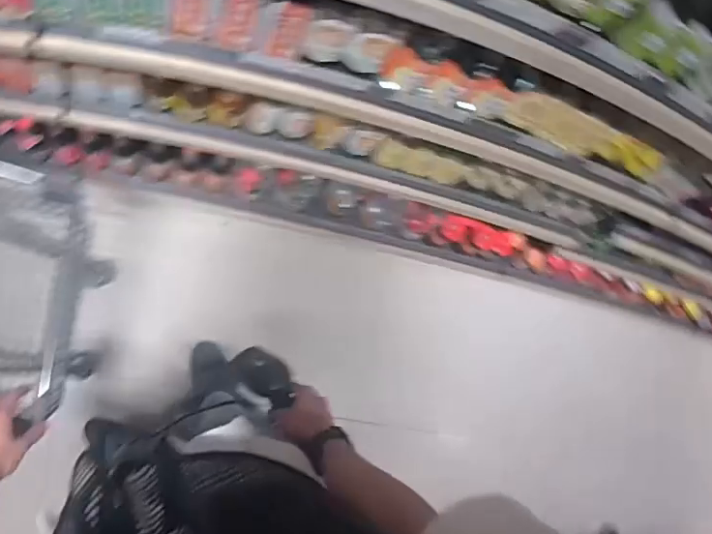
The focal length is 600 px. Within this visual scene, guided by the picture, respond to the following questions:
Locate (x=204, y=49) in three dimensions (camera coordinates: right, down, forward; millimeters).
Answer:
(-200, -311, 791)

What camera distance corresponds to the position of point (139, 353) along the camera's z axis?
148.3 cm

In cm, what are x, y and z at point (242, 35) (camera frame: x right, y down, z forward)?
(-13.9, -31.5, 76.0)

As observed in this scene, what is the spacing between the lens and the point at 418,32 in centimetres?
73.0

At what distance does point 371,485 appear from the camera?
0.58 meters

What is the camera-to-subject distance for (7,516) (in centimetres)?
118.1

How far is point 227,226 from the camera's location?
148.1cm

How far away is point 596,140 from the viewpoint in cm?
96.2

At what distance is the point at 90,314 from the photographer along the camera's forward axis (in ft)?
4.69

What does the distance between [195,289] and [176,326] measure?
11.1 cm

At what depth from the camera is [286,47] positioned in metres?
0.79

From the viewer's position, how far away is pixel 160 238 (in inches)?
56.35

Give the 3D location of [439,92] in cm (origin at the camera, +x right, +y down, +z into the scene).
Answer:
(13.8, -26.0, 88.5)
